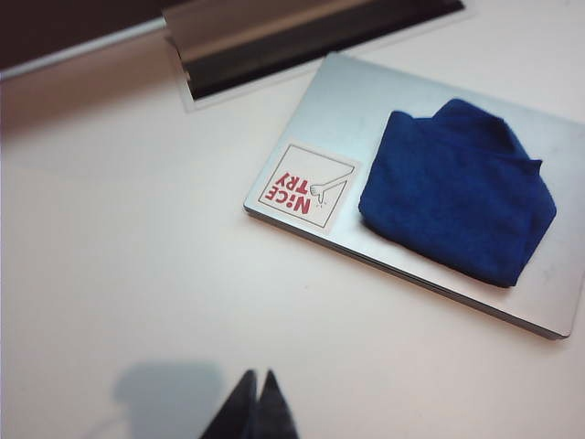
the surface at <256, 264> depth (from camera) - 42.7 centimeters.
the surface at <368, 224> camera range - 41.3 centimeters.
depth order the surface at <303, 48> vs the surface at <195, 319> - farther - The surface at <303, 48>.
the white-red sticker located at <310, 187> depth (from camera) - 43.6 centimeters.
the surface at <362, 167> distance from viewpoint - 44.0 centimeters.
